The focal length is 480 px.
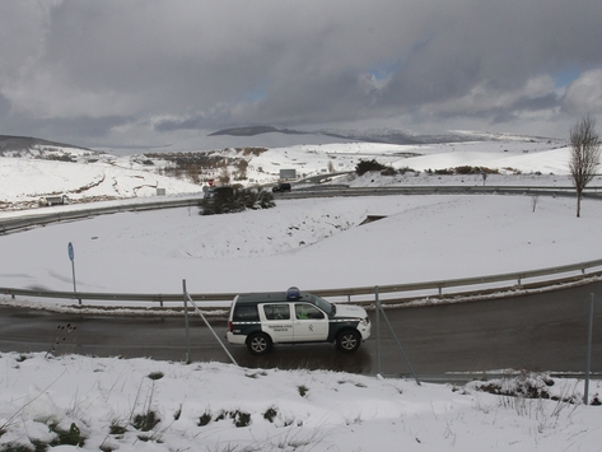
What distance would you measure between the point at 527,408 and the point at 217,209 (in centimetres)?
3796

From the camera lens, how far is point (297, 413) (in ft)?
23.9

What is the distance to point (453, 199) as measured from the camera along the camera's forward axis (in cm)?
4777

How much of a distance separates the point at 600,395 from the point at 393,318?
301 inches

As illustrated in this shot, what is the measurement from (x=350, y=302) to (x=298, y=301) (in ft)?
19.6

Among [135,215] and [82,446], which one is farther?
[135,215]

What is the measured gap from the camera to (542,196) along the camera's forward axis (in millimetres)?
47238

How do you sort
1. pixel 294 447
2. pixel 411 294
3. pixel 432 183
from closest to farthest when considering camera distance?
pixel 294 447 < pixel 411 294 < pixel 432 183

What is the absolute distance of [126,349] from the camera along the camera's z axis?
13898 millimetres

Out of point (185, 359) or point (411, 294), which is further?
point (411, 294)

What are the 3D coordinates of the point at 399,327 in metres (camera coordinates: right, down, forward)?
(3.04, 3.17, 14.93)

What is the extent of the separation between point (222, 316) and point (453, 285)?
874 centimetres

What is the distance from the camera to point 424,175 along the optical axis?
232ft

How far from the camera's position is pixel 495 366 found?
11.6m

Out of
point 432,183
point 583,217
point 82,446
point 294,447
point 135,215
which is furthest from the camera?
point 432,183

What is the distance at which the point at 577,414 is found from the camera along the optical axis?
766cm

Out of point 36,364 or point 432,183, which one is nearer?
point 36,364

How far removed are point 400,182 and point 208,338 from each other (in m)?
57.1

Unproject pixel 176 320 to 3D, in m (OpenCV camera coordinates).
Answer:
(-4.43, 3.35, 16.99)

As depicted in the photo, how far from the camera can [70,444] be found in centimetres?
487

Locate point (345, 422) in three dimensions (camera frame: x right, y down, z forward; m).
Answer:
(0.68, 2.98, 7.25)

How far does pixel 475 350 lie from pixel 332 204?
34718 mm

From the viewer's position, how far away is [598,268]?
872 inches
